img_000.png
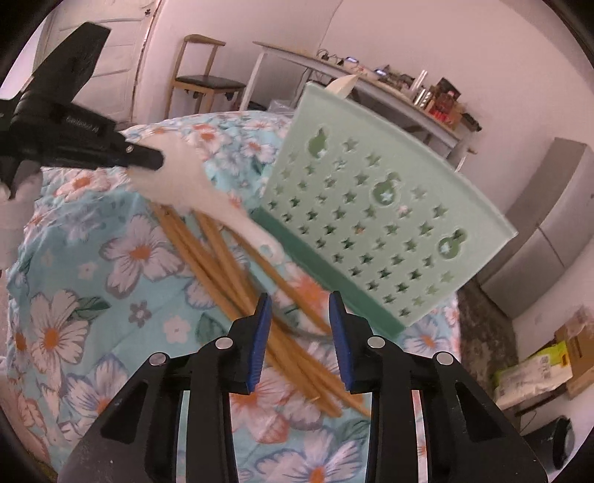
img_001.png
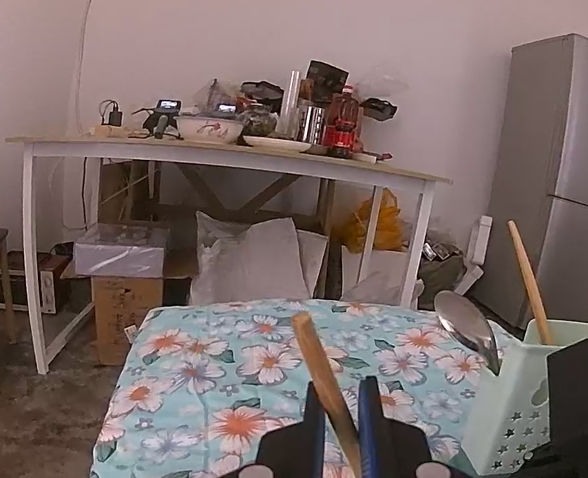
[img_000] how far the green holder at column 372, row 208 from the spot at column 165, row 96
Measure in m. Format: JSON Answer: {"result_m": 1.548}
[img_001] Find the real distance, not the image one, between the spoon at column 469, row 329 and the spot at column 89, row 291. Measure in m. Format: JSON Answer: {"result_m": 1.733}
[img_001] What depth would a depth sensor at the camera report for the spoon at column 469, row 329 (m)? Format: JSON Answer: {"result_m": 0.298}
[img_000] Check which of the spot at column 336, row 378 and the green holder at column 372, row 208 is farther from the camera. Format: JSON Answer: {"result": "green holder at column 372, row 208"}
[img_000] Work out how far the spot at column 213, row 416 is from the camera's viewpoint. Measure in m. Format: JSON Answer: {"result_m": 0.043}
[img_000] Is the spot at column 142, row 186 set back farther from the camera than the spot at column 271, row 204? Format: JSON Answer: {"result": false}
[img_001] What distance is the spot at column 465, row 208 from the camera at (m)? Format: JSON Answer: {"result_m": 2.264}
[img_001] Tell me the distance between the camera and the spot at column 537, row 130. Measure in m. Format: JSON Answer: {"result_m": 1.898}
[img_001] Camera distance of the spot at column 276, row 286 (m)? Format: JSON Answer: {"result_m": 1.551}
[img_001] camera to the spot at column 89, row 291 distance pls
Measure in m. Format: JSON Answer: {"result_m": 1.689}
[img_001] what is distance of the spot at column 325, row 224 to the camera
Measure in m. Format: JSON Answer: {"result_m": 1.750}
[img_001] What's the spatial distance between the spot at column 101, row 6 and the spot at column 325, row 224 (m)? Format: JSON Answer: {"result_m": 1.785}
